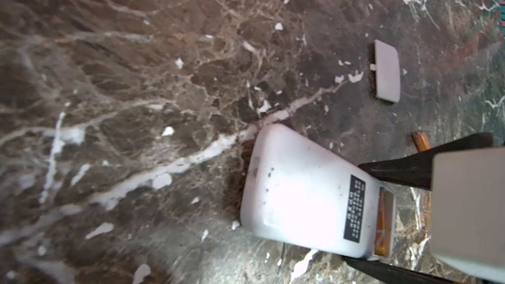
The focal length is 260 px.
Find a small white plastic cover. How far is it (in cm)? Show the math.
Pixel: (387, 56)
Endpoints: (386, 43), (389, 100)
Size in the image = sqrt((389 - 386)^2 + (100 - 43)^2) = 57 px
Real size: about 4.9 cm
Depth = focal length * real size / size in the image = 260 * 4.9 / 57 = 22.4 cm
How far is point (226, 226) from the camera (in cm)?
12.9
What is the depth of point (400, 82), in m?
0.251
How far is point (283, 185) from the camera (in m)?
0.128
